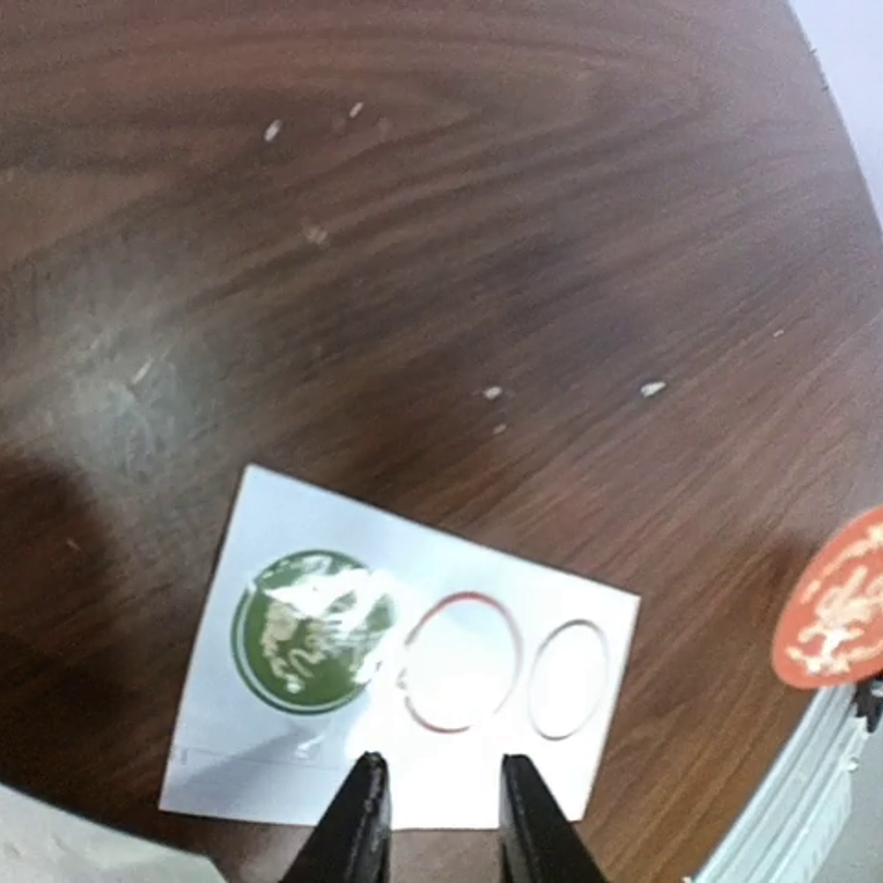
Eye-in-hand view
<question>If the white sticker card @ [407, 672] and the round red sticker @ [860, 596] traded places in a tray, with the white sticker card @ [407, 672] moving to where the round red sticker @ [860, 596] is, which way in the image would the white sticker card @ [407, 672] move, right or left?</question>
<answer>right</answer>
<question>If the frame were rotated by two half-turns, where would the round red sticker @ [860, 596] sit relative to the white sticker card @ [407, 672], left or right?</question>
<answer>right</answer>
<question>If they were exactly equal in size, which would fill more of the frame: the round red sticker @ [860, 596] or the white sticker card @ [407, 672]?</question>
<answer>the round red sticker</answer>
